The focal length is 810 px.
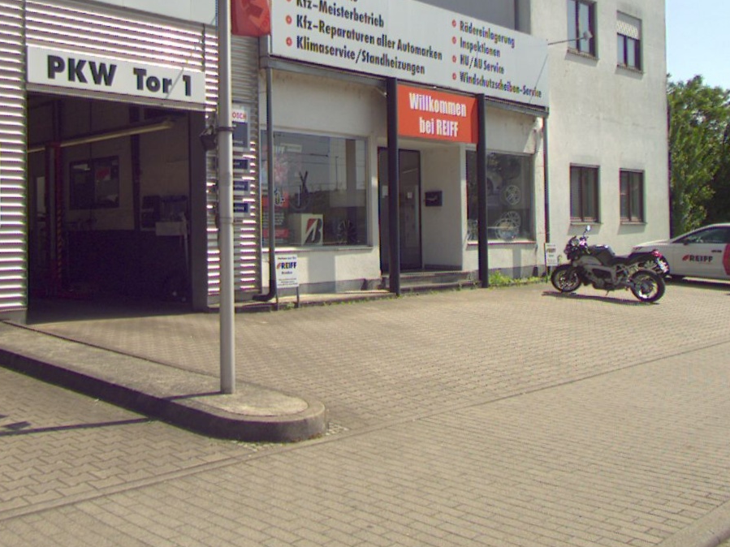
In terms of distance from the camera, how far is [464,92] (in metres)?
16.9

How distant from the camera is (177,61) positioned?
452 inches

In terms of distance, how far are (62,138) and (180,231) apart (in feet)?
11.4

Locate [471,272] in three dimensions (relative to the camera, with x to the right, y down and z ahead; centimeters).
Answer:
(214, -5, 1748)

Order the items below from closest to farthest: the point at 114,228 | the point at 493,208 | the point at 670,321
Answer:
the point at 670,321 < the point at 114,228 < the point at 493,208

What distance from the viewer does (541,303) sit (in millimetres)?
14684

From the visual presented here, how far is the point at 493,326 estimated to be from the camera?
1177 cm

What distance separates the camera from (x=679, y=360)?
950cm

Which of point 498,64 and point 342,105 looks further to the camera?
point 498,64

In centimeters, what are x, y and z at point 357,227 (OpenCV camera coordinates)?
(-18, -83, 1524)

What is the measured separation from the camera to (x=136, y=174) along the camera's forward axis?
14758 millimetres

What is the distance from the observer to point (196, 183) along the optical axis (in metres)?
12.1

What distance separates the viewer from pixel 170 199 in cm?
1383

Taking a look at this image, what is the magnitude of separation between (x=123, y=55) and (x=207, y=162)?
2048mm

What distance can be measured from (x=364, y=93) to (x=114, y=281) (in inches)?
239

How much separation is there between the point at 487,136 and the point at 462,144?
0.92 meters

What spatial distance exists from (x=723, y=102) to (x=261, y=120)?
38958 millimetres

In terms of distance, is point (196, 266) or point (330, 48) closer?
point (196, 266)

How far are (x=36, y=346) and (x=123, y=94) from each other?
4202 millimetres

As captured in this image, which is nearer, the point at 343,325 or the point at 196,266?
the point at 343,325

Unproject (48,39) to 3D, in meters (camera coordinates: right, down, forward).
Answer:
(-4.10, -2.93, 9.83)

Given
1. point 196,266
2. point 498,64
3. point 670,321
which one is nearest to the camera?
point 196,266

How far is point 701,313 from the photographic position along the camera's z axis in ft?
46.9
